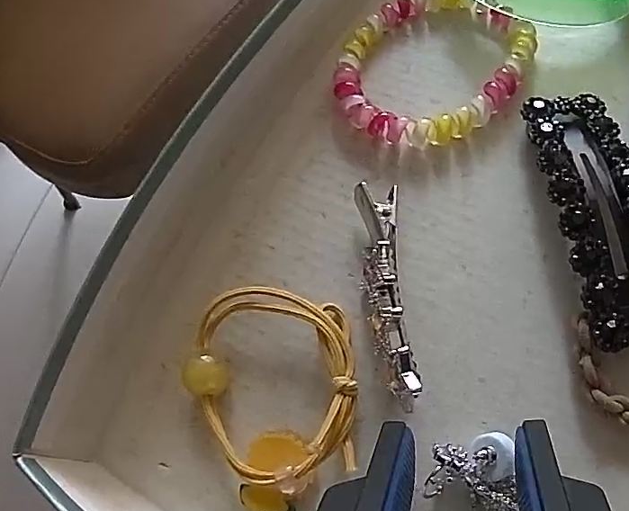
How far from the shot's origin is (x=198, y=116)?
0.501 feet

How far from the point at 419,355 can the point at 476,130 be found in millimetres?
72

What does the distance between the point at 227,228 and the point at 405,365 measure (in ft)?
0.238

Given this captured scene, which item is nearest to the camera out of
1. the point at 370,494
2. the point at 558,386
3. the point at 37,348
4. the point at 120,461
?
the point at 370,494

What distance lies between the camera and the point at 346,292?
0.154 metres

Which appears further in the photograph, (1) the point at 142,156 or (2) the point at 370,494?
(1) the point at 142,156

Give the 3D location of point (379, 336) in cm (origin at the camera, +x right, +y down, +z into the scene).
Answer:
(1.6, 2.0, 13.8)

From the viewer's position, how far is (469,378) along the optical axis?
0.137 meters

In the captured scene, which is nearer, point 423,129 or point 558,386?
point 558,386

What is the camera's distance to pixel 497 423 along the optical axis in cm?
13.1

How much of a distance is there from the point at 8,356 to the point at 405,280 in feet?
3.090

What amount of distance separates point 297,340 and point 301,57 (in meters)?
0.090

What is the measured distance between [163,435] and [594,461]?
0.394 ft

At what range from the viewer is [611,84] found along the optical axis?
159mm

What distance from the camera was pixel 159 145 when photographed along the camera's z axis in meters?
0.401

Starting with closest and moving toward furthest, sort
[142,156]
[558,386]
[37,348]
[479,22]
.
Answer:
1. [558,386]
2. [479,22]
3. [142,156]
4. [37,348]

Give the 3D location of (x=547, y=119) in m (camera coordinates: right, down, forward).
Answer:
(0.066, -0.041, 0.149)

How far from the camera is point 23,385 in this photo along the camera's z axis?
0.847 metres

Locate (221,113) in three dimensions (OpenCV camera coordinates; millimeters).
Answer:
(-28, -41, 158)

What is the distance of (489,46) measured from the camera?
175 mm

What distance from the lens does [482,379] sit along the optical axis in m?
0.136

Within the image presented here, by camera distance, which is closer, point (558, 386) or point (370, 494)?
point (370, 494)

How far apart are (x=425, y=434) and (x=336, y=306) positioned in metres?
0.041
